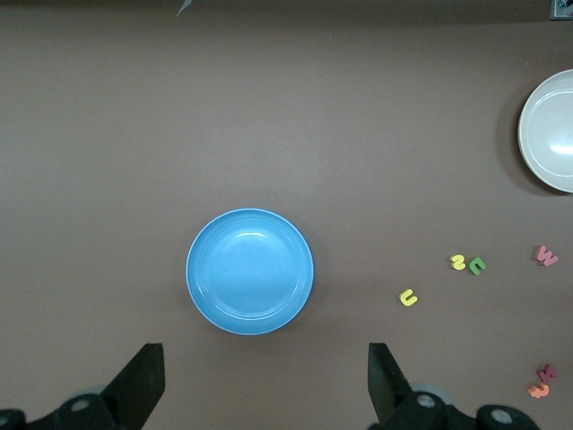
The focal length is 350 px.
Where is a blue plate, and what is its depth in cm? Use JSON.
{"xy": [249, 260], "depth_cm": 55.4}
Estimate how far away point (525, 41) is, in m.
0.565
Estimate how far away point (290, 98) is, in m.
0.556
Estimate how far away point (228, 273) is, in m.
0.553
